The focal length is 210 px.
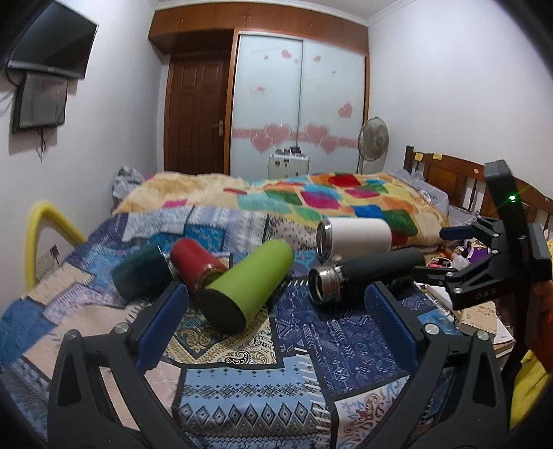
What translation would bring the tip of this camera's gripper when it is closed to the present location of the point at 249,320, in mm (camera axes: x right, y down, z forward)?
(-29, 71, 80)

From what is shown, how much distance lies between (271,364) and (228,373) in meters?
0.047

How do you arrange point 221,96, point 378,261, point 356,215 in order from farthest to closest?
1. point 221,96
2. point 356,215
3. point 378,261

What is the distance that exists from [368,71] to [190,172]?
2.581 meters

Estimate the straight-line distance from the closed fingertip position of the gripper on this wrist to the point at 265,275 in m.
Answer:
0.136

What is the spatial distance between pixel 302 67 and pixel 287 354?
94.37 inches

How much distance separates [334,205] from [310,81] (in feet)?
5.705

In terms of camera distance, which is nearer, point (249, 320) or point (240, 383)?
point (240, 383)

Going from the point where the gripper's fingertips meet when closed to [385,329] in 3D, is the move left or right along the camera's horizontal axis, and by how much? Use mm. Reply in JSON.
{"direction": "right", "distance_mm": 51}

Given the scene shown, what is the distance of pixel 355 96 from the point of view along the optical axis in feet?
6.440

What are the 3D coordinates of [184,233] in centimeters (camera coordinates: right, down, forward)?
(-25.4, 3.0, 54.8)

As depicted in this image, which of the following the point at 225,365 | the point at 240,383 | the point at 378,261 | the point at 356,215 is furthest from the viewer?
the point at 356,215

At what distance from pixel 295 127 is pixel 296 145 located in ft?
0.659

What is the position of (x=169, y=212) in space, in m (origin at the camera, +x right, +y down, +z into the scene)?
(-0.329, -0.029, 0.593)

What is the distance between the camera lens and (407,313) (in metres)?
0.074

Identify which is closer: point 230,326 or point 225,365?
point 225,365

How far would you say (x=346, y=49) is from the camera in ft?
5.624

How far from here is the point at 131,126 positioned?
5.246ft

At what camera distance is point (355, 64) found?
180.3cm

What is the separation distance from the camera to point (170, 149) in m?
2.446

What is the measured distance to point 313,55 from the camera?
173.3 cm

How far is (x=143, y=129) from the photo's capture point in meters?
1.900

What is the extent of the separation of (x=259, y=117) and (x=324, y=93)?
2.451 feet

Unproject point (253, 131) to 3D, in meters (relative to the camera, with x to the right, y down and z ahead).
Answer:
(-0.233, -0.927, 2.010)

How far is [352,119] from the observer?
6.780 feet

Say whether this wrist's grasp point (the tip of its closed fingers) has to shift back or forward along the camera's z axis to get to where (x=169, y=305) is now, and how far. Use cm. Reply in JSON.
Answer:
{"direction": "back", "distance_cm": 4.7}

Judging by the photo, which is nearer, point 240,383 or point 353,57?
point 240,383
